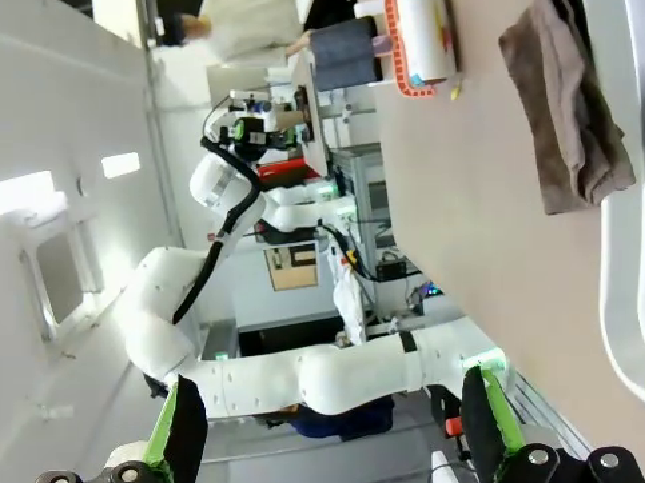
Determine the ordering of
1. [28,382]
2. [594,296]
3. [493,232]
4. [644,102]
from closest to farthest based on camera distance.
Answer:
[644,102], [594,296], [493,232], [28,382]

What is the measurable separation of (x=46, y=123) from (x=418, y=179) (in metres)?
3.094

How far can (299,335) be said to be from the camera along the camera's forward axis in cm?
585.9

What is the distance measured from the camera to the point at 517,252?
48.1 cm

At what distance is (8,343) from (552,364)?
2584 mm

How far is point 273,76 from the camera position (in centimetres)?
536.8

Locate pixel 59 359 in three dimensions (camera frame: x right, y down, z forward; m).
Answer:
(-1.617, 0.733, 2.646)

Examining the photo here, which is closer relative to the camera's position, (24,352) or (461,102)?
(461,102)

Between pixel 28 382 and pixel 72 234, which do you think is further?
pixel 72 234

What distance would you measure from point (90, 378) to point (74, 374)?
219 mm

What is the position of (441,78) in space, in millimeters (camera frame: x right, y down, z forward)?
(135, -185, 520)

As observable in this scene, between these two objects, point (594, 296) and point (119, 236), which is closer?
point (594, 296)

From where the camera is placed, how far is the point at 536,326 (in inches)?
18.19

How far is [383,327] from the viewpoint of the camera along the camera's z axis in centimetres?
241.0

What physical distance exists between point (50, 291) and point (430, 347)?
2642 millimetres

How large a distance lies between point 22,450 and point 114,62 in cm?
389.0

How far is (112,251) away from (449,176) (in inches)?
147.50

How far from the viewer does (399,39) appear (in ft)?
1.736

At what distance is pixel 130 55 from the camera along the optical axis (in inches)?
194.31

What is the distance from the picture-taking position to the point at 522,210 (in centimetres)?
45.3

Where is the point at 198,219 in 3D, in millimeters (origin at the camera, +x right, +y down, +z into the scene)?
(-1492, -264, 5738)

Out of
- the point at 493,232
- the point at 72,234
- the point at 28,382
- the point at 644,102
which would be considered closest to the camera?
the point at 644,102

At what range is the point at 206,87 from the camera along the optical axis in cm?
535.5
